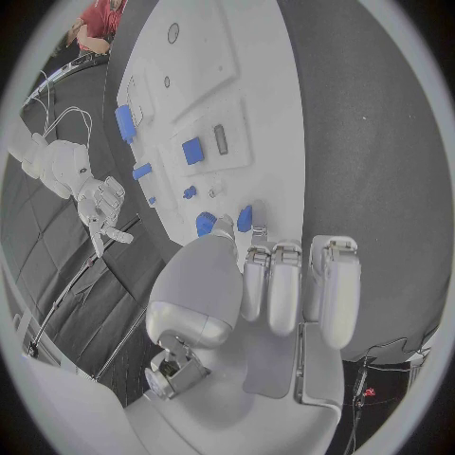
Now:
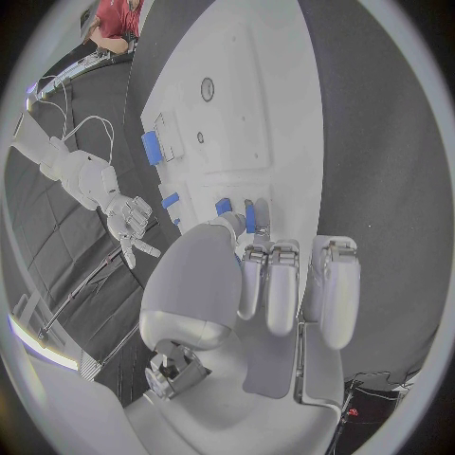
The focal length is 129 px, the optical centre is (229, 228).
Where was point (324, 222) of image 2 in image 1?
[313, 127]
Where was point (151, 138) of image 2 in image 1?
[124, 112]
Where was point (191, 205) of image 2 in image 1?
[164, 172]
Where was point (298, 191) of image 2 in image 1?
[273, 92]
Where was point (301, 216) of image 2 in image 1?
[283, 123]
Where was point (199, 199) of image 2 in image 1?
[170, 160]
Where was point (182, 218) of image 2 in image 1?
[157, 195]
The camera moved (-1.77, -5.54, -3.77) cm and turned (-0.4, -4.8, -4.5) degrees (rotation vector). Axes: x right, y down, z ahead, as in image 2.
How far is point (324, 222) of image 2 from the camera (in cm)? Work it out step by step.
In image 1: (313, 127)
Lens distortion: too large to triangulate
Depth by eye ~ 11.1 cm
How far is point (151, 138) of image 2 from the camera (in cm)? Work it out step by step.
In image 1: (124, 112)
Lens distortion: too large to triangulate
Depth by eye ~ 22.5 cm
